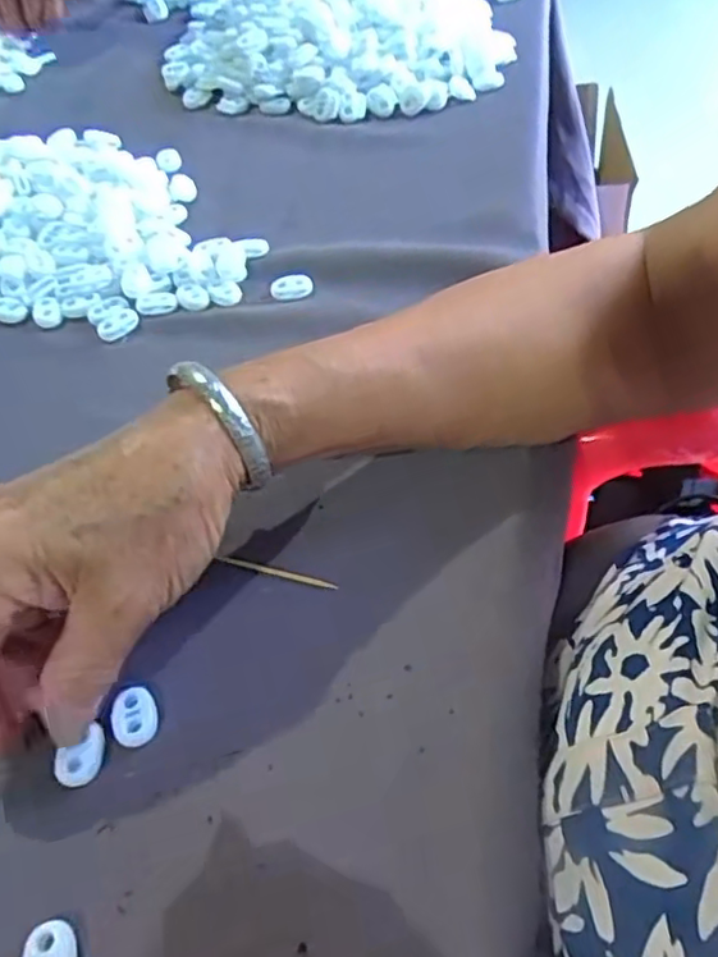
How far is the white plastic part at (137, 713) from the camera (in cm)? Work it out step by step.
Endpoints: (134, 685), (134, 749)
True size ≈ 2.4 cm
Size in the image = 749 - 685 = 64 px
Focal length ≈ 760 px
Depth = focal length × true size / size in the image = 760 × 2.4 / 64 = 28.5 cm
